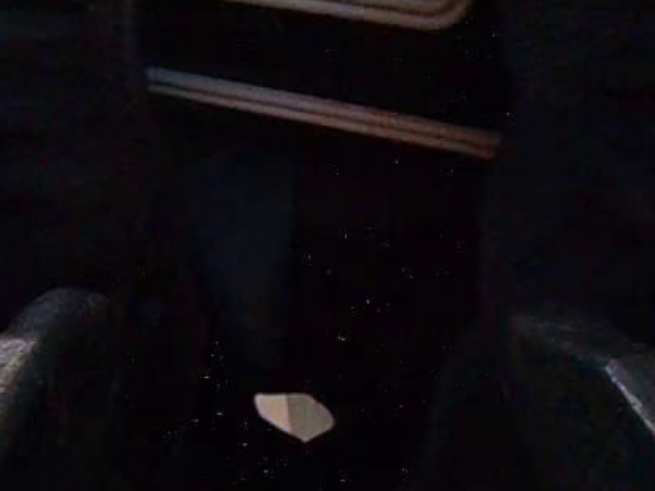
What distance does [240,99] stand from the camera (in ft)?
0.631

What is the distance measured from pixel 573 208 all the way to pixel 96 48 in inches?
4.70

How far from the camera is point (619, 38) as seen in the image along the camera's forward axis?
0.438 ft

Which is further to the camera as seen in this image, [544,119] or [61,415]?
[544,119]

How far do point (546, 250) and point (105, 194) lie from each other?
11.5cm

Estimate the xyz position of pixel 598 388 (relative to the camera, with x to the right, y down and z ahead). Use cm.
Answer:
(3.1, 1.7, 7.6)

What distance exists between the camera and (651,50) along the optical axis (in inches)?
5.27

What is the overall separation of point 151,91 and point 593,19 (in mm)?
118

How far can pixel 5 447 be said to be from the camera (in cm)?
6.0

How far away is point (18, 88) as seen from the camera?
16.0cm

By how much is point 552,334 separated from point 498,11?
0.082 metres

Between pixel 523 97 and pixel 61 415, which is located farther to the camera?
pixel 523 97

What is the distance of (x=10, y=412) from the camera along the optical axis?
0.062 meters

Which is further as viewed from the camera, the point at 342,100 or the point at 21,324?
the point at 342,100

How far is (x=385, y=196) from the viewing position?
0.668ft

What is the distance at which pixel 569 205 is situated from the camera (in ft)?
0.501

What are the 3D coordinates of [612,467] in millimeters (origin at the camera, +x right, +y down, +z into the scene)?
(32, 25, 73)

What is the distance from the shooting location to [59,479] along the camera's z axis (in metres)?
0.071

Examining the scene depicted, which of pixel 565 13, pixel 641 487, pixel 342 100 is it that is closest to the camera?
pixel 641 487

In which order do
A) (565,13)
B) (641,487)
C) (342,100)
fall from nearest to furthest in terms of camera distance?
(641,487), (565,13), (342,100)

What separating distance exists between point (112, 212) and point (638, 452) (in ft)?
0.480

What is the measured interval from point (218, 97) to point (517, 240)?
0.094 metres

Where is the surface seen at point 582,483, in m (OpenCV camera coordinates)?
(0.030, 0.028, 0.078)
